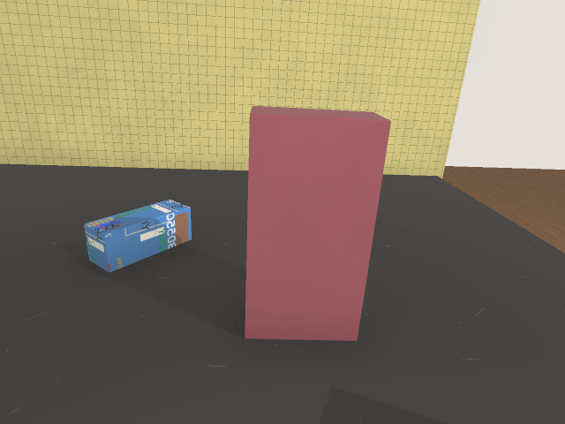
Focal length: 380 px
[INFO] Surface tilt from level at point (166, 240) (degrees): 90 degrees
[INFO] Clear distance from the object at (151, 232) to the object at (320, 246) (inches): 5.3 in
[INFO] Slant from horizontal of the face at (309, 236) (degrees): 90 degrees
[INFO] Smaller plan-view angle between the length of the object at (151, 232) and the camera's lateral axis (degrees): 53 degrees
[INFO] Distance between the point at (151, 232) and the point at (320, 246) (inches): 8.2 in
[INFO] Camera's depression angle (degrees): 21 degrees
